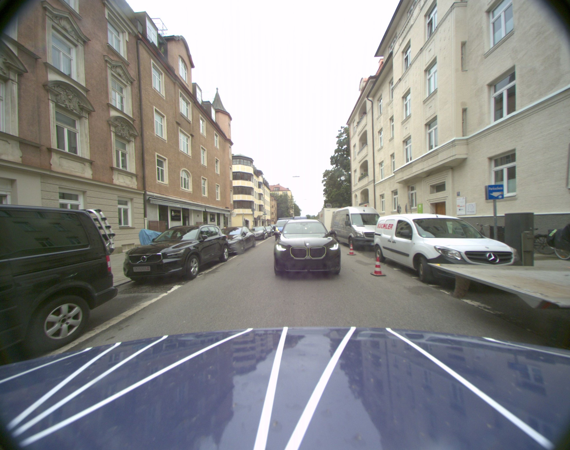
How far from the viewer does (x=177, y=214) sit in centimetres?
1665

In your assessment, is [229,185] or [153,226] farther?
[229,185]

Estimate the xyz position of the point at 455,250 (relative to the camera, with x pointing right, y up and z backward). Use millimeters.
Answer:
(3790, -517, -4469)

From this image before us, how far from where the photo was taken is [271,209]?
7730 cm

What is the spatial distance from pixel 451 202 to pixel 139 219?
63.3 ft

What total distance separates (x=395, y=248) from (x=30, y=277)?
7.52 m

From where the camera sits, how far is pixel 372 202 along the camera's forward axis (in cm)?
2480

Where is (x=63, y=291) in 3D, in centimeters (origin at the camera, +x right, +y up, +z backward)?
(-308, -89, -277)

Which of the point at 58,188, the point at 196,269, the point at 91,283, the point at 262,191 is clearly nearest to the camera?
the point at 91,283

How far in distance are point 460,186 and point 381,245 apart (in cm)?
839

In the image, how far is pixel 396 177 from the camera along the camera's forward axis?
17.4 meters

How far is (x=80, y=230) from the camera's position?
3257 millimetres

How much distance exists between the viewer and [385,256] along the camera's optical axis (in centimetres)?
700

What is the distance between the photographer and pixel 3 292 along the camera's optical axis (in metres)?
2.19

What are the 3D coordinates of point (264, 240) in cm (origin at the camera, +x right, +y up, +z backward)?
(-228, -134, -2073)

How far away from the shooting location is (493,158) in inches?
375

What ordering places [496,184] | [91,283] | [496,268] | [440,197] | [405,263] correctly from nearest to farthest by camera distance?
1. [91,283]
2. [496,268]
3. [405,263]
4. [496,184]
5. [440,197]

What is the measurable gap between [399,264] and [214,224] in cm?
2209

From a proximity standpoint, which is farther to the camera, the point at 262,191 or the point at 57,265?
the point at 262,191

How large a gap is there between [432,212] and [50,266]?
58.0 feet

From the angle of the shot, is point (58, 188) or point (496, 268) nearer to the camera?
point (496, 268)

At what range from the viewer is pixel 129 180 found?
12.1 metres

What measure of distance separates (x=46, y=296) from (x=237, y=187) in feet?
144
